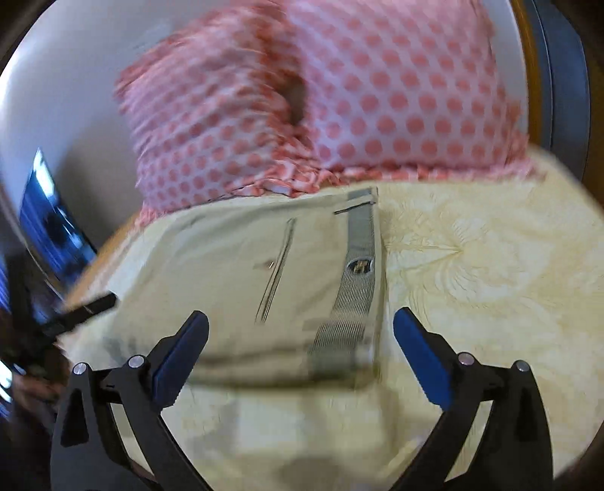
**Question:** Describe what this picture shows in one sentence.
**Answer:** A folded beige garment with grey trim lies on a pale yellow bedspread in front of pink polka-dot pillows, with a black gripper with blue pads reaching in from the bottom.

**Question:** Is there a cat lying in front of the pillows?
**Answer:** No, there is no cat.

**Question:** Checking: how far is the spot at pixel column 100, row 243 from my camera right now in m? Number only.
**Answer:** 0.832

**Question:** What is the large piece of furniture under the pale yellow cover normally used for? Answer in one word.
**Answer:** Sleeping

